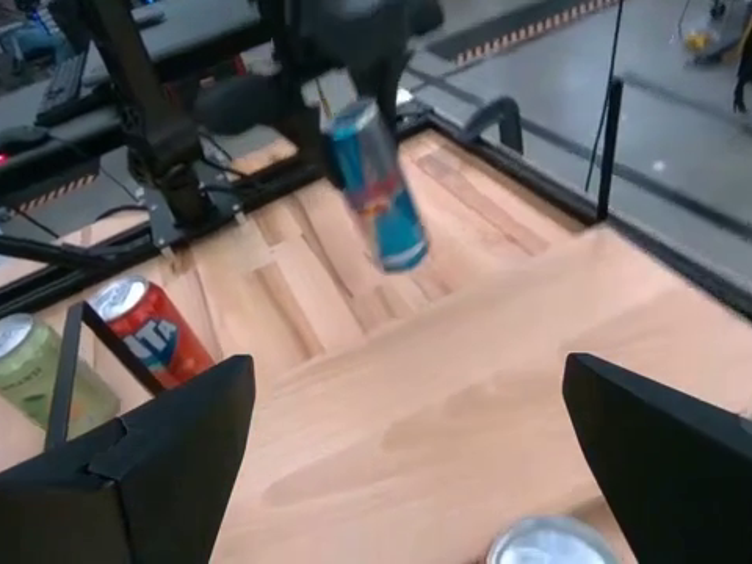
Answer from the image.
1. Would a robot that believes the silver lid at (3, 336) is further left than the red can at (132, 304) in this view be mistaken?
no
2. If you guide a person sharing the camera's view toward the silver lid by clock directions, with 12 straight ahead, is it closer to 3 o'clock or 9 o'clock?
9 o'clock
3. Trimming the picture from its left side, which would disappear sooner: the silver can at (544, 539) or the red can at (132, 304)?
the red can
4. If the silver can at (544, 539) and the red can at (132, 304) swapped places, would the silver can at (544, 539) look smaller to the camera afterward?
yes
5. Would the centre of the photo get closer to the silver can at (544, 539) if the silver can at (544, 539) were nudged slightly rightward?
no
